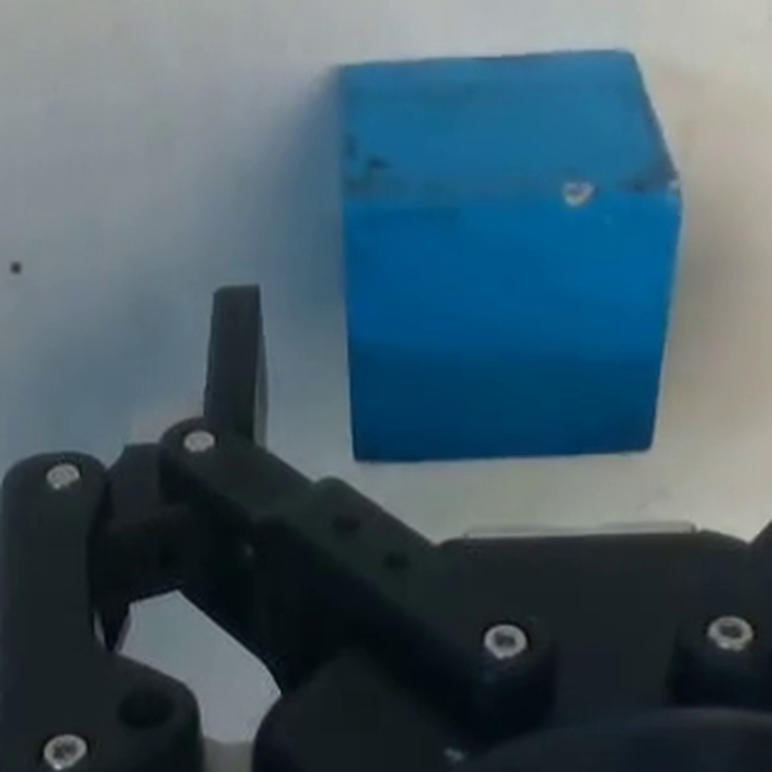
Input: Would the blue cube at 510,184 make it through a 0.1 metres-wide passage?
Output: yes
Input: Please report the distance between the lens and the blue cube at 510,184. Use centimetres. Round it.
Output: about 22 centimetres
